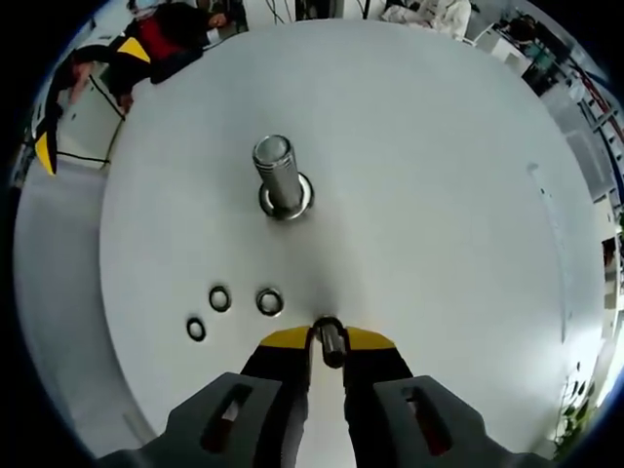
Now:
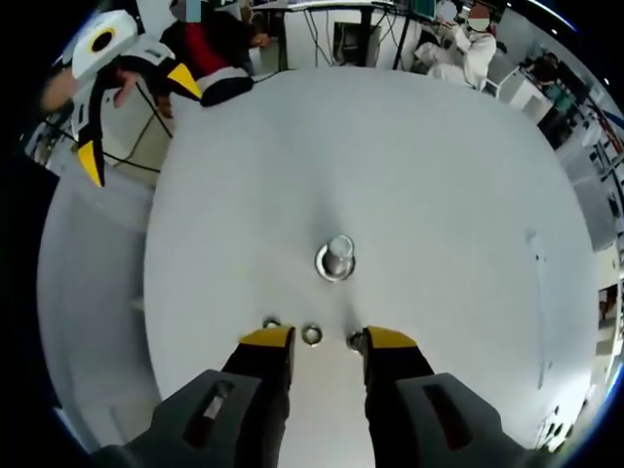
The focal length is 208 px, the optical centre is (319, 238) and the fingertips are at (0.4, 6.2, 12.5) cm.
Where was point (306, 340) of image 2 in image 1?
[261, 309]
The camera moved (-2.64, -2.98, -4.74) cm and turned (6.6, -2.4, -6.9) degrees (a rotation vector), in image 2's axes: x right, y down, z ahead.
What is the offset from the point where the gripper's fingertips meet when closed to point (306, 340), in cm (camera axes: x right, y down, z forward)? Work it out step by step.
In image 1: (261, 309)
Lens distortion: small
Corrected for the turn = (261, 309) rotated by (-6.6, 2.4, 6.9) degrees = (258, 328)
Disparity in x = 258 - 306 = -48 px
Pixels from centre = 258 - 319 = -61 px
Depth = (focal length · move right - pixels from centre · move ahead) / disparity = (208 · (-2.64) - (-61) · (-4.74)) / (-48) = (-549.12 - 289.14) / (-48) = -838.26 / (-48) = 17.5 cm
Right of the camera ≈ -1.2 cm
Down from the camera ≈ 9.5 cm
Offset = (right, down, depth) - fingertips = (-1.2, 9.5, 17.5) - (0.4, 6.2, 12.5) = (-1.6, 3.3, 5.0) cm
Between the fingers? no
